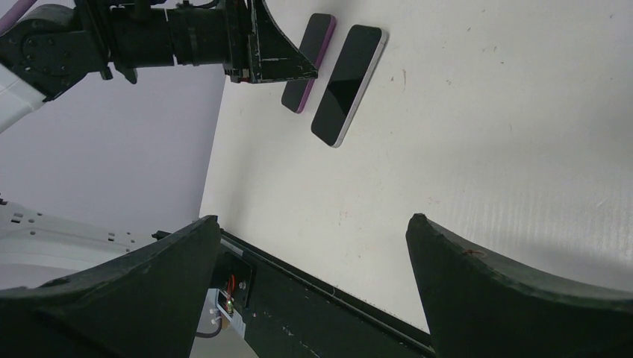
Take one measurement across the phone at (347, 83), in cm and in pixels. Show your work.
Physical size: about 14.6 cm
Edges: (324, 141), (371, 26)
Apparent size = sqrt((371 - 324)^2 + (141 - 26)^2) = 124 px
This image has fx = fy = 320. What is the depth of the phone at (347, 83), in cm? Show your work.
Distance from the camera = focal length * physical size / apparent size = 320 * 14.6 / 124 = 37.7 cm
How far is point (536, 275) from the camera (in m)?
0.08
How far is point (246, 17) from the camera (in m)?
0.33
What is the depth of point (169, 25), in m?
0.32
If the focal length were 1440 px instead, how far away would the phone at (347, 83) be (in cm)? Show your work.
Distance from the camera = focal length * physical size / apparent size = 1440 * 14.6 / 124 = 169.5 cm
